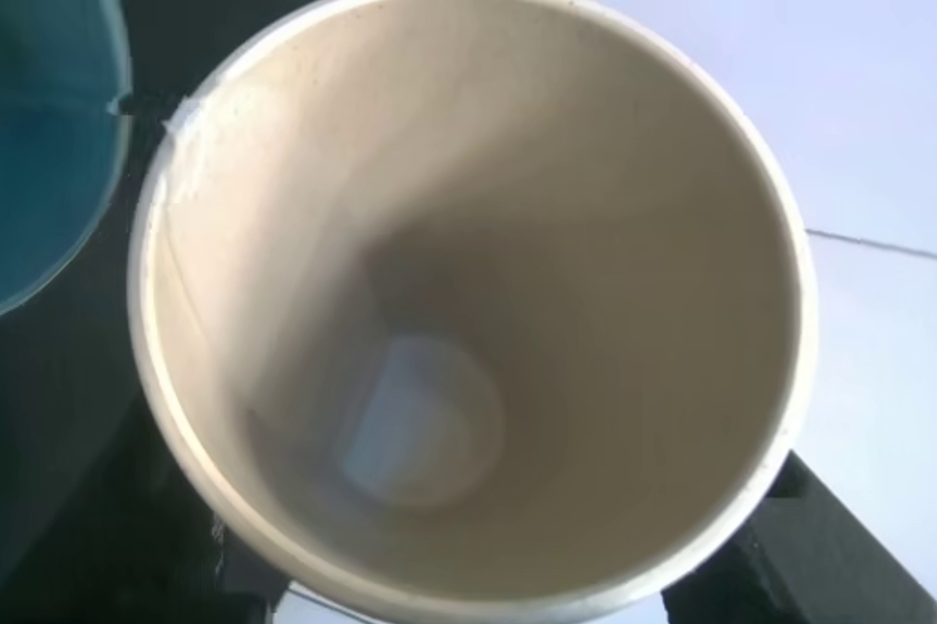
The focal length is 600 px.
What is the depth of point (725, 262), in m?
0.080
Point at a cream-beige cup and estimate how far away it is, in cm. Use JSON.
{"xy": [474, 282], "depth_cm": 13.0}
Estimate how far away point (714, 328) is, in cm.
8.1
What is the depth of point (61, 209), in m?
0.114
